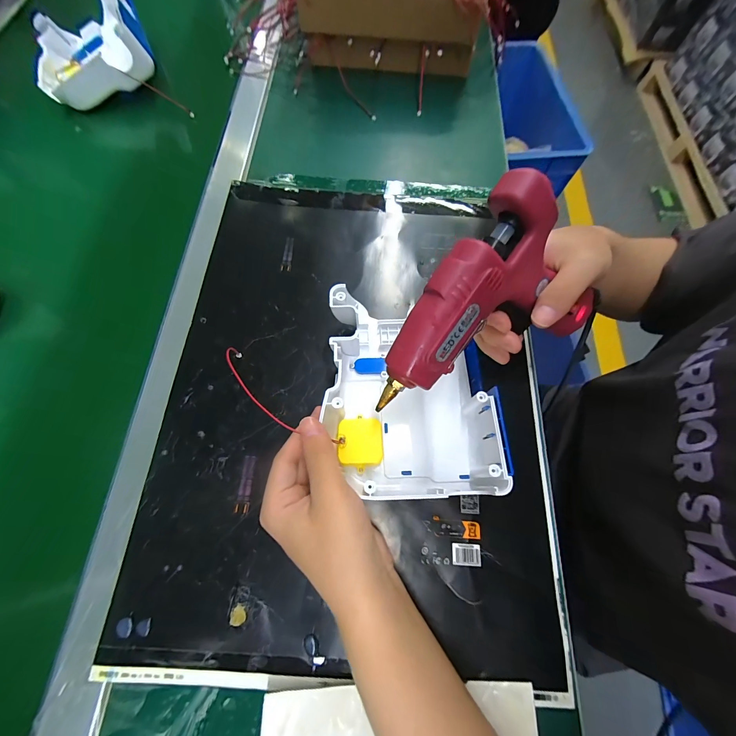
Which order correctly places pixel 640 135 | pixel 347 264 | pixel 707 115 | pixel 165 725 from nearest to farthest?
1. pixel 165 725
2. pixel 347 264
3. pixel 707 115
4. pixel 640 135

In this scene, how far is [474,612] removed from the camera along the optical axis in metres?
0.249

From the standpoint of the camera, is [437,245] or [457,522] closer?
[457,522]

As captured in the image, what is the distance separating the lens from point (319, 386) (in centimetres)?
31.0

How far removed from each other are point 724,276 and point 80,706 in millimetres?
590

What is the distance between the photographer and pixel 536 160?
680 millimetres

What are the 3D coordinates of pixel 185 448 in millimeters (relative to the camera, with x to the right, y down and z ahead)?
(-166, 73, 283)

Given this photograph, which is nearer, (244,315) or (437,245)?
(244,315)

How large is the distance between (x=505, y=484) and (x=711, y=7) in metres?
2.411

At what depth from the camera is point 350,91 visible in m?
0.466

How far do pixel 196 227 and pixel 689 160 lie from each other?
80.52 inches

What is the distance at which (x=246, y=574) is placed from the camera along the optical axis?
254 mm

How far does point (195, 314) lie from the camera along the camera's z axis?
1.076 ft

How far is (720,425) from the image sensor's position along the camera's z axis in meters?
0.201

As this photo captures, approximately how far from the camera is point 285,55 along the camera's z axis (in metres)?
0.493

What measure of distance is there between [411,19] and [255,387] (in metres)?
0.524

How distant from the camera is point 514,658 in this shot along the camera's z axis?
0.788 feet

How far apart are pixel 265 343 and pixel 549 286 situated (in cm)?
25.8

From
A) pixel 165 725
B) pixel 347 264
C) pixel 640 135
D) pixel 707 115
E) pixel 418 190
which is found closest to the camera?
pixel 165 725

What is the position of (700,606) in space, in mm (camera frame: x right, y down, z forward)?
(194, 139, 181)

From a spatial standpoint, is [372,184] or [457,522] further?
[372,184]

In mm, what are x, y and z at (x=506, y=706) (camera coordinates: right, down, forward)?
(101, 247, 227)

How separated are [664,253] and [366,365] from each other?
34.2cm
